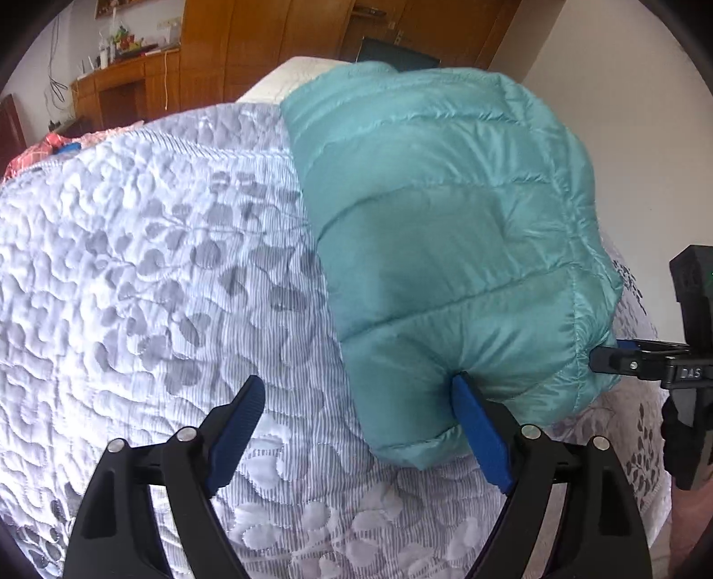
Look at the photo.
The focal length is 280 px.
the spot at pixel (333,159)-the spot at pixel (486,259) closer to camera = spot at pixel (486,259)
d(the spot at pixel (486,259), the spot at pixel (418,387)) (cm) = 6.5
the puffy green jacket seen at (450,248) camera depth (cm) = 11.8
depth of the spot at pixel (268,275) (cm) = 19.1
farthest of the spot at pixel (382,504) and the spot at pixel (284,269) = spot at pixel (284,269)
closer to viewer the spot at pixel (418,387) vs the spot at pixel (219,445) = spot at pixel (219,445)
